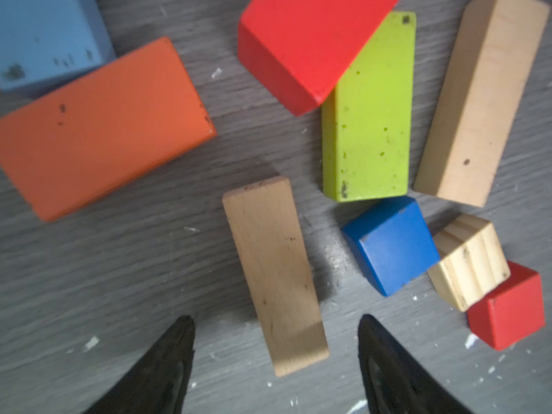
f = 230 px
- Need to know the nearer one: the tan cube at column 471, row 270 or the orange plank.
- Should be the orange plank.
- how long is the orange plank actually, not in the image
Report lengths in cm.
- Around 6.0 cm long.
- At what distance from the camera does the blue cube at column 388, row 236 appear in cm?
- About 9.3 cm from the camera.
